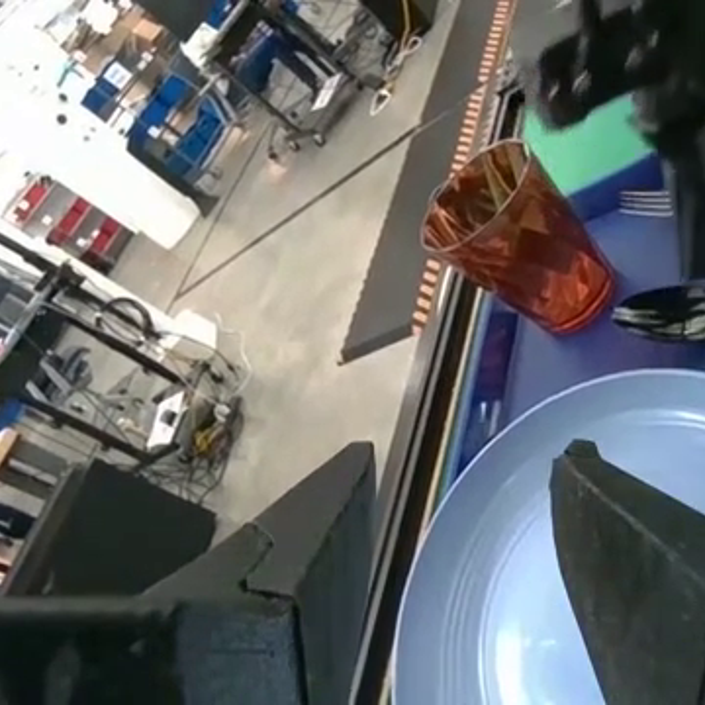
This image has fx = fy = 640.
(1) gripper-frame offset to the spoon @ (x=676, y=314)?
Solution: 14.7 cm right; 4.6 cm down; 25.8 cm forward
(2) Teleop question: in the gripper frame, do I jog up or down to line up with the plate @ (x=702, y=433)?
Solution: down
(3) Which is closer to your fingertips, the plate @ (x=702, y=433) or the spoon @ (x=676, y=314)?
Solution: the plate
